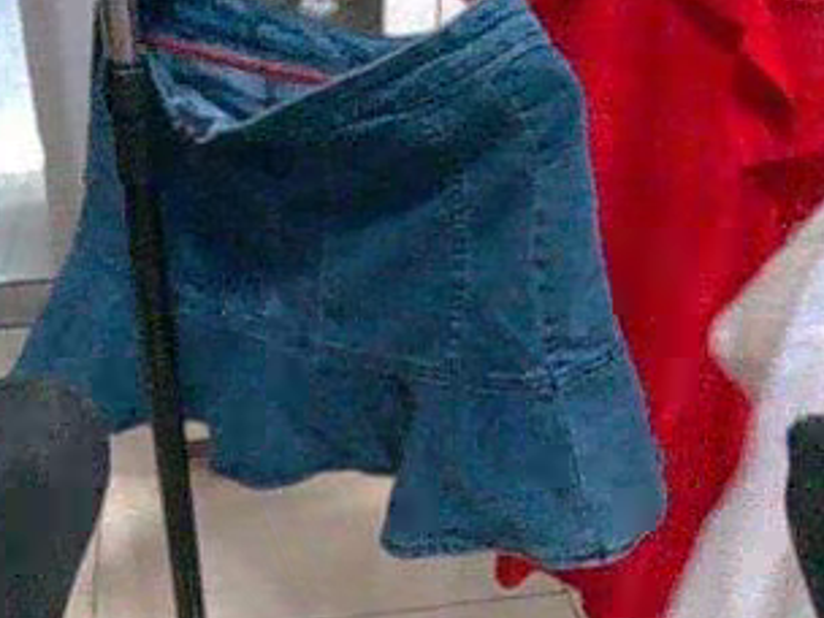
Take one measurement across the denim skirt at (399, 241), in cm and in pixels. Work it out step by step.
Real size: about 30.5 cm
Opposite edges: (376, 38), (436, 553)
Size in the image = sqrt((436 - 376)^2 + (553 - 38)^2) = 518 px
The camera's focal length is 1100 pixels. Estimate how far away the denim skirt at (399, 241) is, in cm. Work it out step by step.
Depth = focal length * real size / size in the image = 1100 * 30.5 / 518 = 64.8 cm
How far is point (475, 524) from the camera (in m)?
0.644
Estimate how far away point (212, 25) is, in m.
0.658
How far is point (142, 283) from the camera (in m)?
0.671
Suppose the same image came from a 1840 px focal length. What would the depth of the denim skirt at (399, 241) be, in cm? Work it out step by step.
Depth = focal length * real size / size in the image = 1840 * 30.5 / 518 = 108.3 cm
